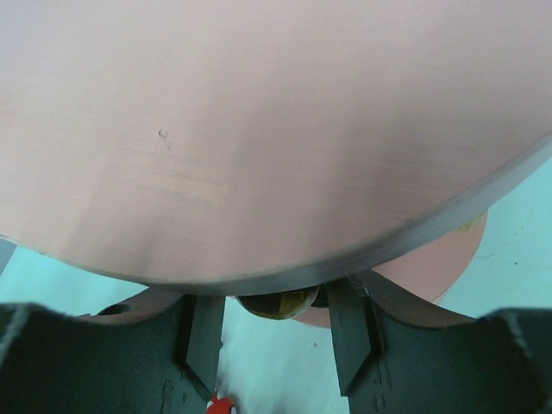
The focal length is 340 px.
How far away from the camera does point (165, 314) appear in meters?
0.072

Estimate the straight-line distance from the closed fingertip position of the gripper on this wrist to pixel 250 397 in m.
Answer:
0.311

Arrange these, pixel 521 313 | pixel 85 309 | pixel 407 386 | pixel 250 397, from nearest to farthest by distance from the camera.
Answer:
pixel 521 313, pixel 407 386, pixel 250 397, pixel 85 309

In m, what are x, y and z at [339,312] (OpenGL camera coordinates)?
(0.020, -0.035, -0.113)

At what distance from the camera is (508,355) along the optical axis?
1.38 inches

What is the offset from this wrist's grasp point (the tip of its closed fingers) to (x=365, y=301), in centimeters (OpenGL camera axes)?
(2.2, -0.5, 6.8)

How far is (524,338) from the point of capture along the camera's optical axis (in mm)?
33

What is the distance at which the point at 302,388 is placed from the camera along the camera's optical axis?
37.1cm

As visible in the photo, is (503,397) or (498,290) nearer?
(503,397)

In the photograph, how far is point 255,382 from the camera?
0.390m

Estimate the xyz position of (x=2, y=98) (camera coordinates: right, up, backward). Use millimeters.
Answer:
(-74, 29, -88)

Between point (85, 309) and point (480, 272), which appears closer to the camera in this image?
point (480, 272)

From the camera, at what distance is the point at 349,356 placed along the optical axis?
0.097m

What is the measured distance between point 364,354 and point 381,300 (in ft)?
0.044

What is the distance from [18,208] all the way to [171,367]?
0.048 metres

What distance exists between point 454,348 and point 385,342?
0.021 meters

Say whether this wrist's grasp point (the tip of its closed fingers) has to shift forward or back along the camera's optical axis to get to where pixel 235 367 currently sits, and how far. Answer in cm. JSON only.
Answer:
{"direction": "forward", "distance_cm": 25.4}

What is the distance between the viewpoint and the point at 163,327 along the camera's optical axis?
67mm

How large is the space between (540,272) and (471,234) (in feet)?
0.710

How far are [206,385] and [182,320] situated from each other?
35 mm

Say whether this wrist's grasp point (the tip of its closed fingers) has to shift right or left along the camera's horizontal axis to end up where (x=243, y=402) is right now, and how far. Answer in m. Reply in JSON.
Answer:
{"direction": "left", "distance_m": 0.041}

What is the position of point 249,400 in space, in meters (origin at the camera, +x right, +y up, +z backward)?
(-0.035, -0.220, -0.385)

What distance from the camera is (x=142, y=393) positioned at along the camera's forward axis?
0.062 meters

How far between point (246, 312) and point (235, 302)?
21mm

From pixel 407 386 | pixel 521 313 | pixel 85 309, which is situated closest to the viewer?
pixel 521 313

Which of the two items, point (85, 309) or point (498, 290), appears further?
point (85, 309)

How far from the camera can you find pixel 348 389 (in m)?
0.100
